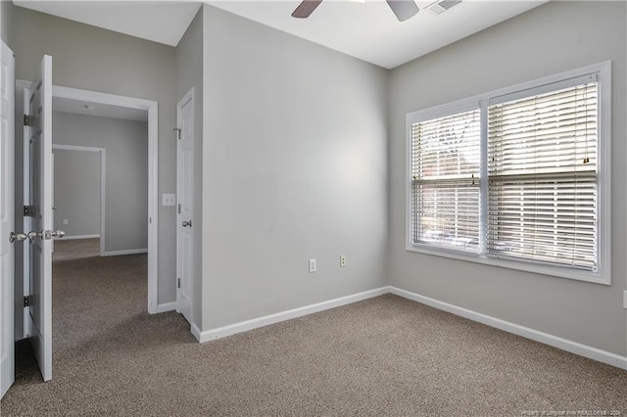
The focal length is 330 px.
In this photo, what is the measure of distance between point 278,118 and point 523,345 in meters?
2.70

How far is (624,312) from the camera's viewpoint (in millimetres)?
2174

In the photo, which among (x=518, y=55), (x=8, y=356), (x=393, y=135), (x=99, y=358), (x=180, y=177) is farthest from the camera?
(x=393, y=135)

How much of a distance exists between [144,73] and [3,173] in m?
1.67

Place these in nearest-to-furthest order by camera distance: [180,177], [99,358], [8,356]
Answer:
[8,356] < [99,358] < [180,177]

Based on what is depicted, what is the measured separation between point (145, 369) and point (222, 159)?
157 cm

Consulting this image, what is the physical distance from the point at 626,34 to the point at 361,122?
210 cm

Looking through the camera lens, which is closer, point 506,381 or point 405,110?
point 506,381

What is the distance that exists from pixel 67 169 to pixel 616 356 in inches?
391

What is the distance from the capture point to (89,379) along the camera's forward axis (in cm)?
203

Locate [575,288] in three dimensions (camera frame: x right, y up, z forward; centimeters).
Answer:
(189, -58, 238)

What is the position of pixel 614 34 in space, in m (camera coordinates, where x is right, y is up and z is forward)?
(2.00, 1.16, 2.20)

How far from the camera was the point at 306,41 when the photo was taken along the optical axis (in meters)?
3.13

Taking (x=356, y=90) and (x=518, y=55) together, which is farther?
(x=356, y=90)

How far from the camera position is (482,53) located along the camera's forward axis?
2.94 metres

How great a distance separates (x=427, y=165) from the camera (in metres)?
3.46

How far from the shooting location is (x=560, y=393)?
1.92 metres

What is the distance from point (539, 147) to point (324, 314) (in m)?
2.30

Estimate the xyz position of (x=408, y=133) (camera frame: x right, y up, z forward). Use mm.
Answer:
(1042, 826, 3641)

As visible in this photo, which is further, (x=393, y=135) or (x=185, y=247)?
(x=393, y=135)

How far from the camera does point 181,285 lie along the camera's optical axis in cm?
320

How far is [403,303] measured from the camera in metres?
3.47

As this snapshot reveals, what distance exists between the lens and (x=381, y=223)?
381 centimetres
